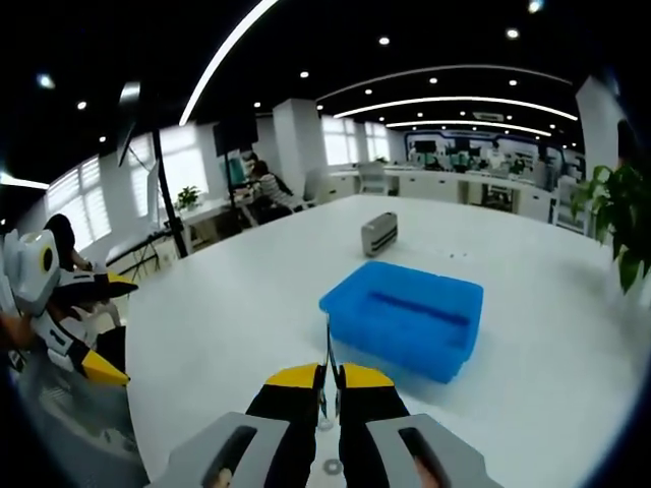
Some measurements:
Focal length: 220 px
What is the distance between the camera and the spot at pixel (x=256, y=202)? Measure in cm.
I'd estimate 225cm.
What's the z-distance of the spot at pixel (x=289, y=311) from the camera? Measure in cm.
The depth is 31cm.
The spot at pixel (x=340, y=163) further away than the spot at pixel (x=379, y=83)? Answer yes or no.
Yes.
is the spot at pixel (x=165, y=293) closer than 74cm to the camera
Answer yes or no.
Yes.
